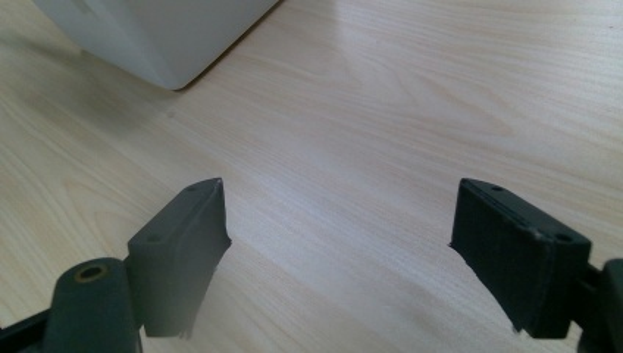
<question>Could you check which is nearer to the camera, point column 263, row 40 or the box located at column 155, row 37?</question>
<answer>The box located at column 155, row 37 sits closer.</answer>
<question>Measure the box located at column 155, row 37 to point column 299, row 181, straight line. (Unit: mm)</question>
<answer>About 130 mm, straight-line.</answer>
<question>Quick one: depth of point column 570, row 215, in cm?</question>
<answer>15.3 cm, roughly.</answer>
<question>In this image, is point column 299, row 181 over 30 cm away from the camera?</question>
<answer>no</answer>
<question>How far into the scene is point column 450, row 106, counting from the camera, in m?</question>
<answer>Its depth is about 0.197 m.</answer>
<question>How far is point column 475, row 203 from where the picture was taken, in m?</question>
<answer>About 0.088 m.</answer>
